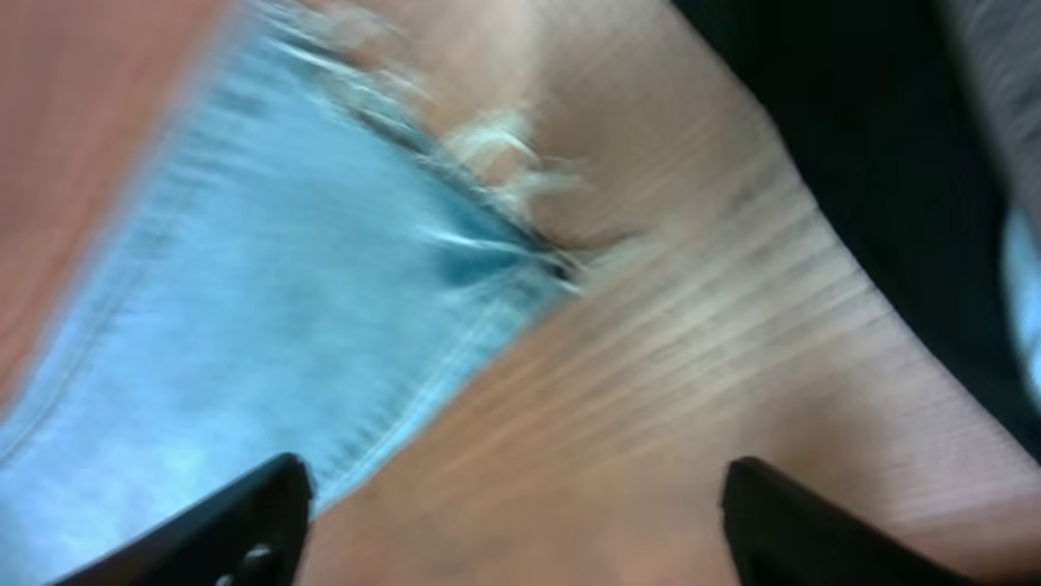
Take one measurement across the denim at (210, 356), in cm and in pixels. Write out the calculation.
Real size ≈ 17.0 cm
Opposite edges: (88, 264), (368, 476)
Apparent size = sqrt((368 - 88)^2 + (476 - 264)^2) = 351 px
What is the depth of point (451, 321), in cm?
20.9
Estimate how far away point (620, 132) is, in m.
0.153
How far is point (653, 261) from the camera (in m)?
0.173
